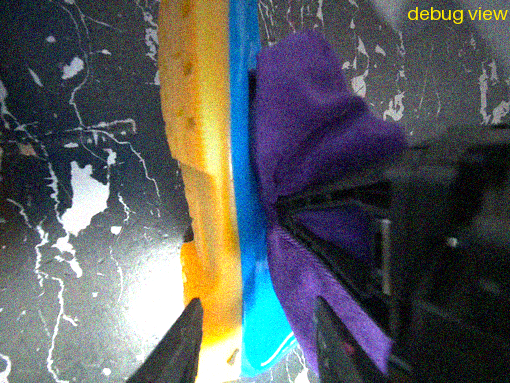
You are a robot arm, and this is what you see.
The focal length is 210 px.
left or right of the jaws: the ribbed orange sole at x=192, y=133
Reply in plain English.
Going by the photo, left.

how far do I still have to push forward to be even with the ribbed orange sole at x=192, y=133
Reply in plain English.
I'd say 2.1 cm.

